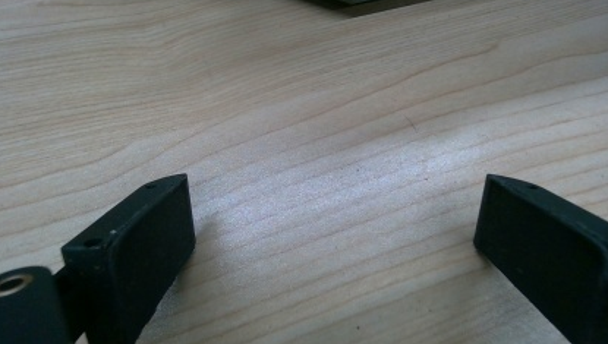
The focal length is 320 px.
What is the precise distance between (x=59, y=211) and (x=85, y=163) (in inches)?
0.74

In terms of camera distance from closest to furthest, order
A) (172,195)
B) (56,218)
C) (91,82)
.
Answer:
(172,195), (56,218), (91,82)

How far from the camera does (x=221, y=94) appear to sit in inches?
5.03

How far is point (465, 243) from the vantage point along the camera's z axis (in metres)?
0.101

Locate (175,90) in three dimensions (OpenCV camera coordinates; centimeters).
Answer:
(-5.3, -3.3, 12.9)

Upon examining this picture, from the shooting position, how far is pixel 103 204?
0.107 metres

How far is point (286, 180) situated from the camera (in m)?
0.111

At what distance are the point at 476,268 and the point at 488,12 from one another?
0.122 meters

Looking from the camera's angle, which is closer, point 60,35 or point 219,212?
point 219,212

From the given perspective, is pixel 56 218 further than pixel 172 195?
Yes

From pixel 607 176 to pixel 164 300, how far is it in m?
0.153

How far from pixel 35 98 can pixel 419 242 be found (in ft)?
0.514

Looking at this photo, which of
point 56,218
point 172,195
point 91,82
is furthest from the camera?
point 91,82

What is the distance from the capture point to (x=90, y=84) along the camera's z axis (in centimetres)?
13.0

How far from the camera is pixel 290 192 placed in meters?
0.109

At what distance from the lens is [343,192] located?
4.29 inches

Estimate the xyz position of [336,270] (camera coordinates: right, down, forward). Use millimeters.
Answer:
(10, 30, 97)

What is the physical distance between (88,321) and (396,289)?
7.7 centimetres

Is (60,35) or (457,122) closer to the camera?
(457,122)

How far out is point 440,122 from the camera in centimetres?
12.1

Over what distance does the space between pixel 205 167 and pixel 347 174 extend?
50mm

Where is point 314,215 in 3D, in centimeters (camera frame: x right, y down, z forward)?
(0.3, 1.4, 10.5)

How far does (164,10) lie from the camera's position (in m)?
0.150
